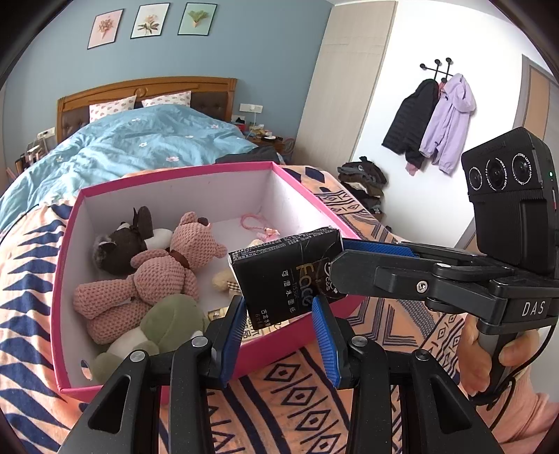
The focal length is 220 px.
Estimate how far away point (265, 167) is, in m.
0.31
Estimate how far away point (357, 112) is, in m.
1.51
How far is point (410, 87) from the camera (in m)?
1.03
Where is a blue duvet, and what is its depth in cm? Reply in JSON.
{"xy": [132, 147], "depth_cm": 81.6}
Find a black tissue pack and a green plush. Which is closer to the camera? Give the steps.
Black tissue pack: at (287, 275), depth ~ 12.2 cm
Green plush: at (167, 321), depth ~ 14.9 cm
Depths: 12.2 < 14.9
Closer to the camera: black tissue pack
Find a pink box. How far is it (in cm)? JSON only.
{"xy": [196, 171], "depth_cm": 25.5}
